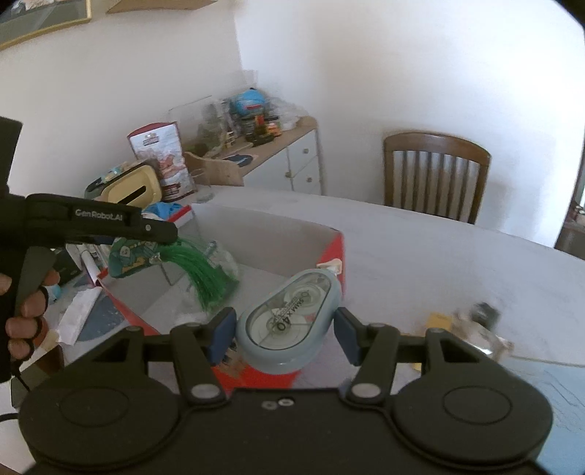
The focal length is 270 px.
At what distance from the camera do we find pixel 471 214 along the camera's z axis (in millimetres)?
936

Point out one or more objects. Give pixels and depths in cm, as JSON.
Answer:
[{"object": "pale blue correction tape dispenser", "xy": [289, 321], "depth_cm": 13.3}, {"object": "sachet", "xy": [128, 259], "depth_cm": 21.9}]

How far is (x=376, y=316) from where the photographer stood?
0.339 meters

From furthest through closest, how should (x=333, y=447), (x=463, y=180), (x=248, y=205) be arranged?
(x=463, y=180) → (x=248, y=205) → (x=333, y=447)

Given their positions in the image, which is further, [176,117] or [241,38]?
[241,38]

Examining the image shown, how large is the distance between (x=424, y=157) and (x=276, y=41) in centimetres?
81.0

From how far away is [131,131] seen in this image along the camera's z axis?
70.7 cm

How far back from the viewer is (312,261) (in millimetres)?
365

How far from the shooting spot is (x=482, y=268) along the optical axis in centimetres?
36.6

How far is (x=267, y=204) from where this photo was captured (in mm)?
622

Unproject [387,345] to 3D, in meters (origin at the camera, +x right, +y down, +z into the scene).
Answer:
(0.032, 0.030, 0.079)

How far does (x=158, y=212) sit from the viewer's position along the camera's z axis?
58.4 centimetres

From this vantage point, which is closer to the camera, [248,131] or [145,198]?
[145,198]

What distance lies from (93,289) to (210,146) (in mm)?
639

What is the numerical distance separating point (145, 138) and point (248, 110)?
1.858ft

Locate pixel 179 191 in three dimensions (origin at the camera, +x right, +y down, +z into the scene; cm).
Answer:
(-30.3, -16.4, 71.2)

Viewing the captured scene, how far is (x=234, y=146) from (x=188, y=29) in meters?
0.550

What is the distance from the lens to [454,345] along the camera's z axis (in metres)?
0.073
